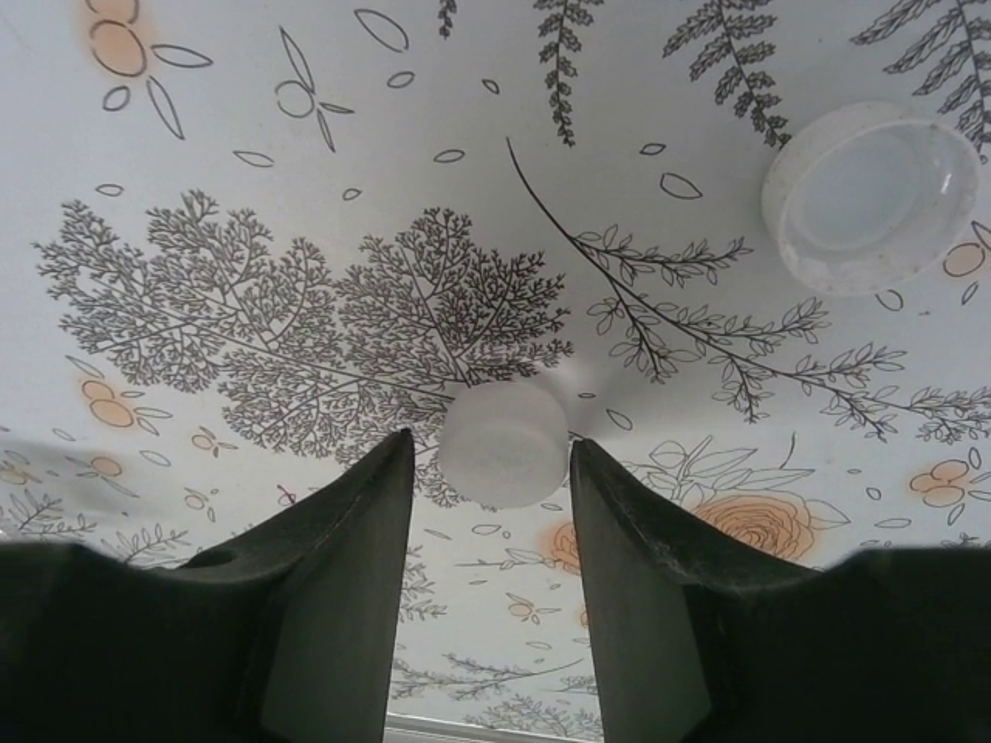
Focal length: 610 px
How far the fingers are from the white bottle cap near [504, 440]? I need it in m. Leave out the unit. Answer: 0.01
